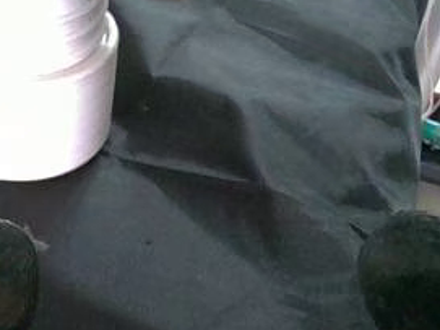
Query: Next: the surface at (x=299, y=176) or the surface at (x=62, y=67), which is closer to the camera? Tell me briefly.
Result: The surface at (x=62, y=67).
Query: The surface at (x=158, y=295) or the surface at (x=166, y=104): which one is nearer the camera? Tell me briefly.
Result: The surface at (x=158, y=295), by the look of it.
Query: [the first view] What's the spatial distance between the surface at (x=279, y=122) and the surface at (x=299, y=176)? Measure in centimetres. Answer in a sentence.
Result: That's roughly 3 cm.
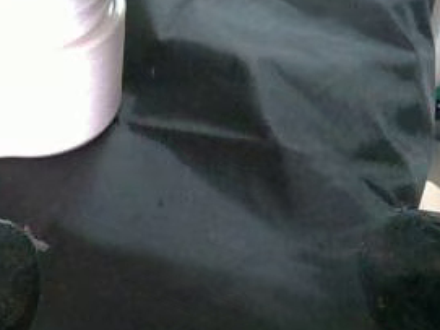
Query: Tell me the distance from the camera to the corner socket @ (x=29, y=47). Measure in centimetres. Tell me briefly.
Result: Close to 17 cm.
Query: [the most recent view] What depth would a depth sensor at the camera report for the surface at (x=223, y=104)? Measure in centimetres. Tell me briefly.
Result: About 21 cm.
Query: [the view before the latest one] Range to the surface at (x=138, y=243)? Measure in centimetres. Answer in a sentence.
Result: I'd estimate 21 cm.
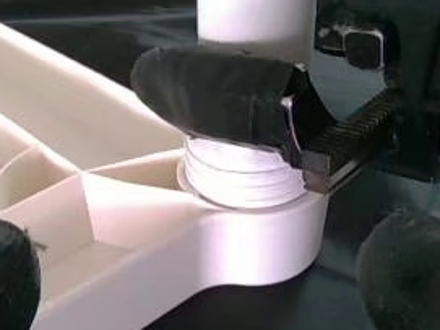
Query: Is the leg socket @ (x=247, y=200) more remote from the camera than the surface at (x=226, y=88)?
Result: yep
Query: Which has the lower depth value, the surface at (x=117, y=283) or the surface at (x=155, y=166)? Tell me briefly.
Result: Looks like the surface at (x=117, y=283).
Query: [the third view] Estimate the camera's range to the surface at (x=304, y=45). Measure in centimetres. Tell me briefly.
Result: Close to 20 cm.
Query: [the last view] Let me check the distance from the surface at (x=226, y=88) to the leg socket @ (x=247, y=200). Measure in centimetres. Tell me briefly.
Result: Best guess: 4 cm.
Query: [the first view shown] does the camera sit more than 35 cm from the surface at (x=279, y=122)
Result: nope
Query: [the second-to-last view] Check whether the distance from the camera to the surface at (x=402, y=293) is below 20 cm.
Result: yep
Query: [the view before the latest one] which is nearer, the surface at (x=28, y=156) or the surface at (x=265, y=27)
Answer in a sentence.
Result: I'd say the surface at (x=28, y=156).
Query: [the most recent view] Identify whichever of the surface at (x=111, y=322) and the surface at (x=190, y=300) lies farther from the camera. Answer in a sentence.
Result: The surface at (x=190, y=300) is more distant.
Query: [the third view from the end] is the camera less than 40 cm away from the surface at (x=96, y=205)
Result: yep
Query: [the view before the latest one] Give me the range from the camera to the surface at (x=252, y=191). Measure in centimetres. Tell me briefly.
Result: Roughly 19 cm.
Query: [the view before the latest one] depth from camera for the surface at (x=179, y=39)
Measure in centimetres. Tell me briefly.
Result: 23 cm from the camera.
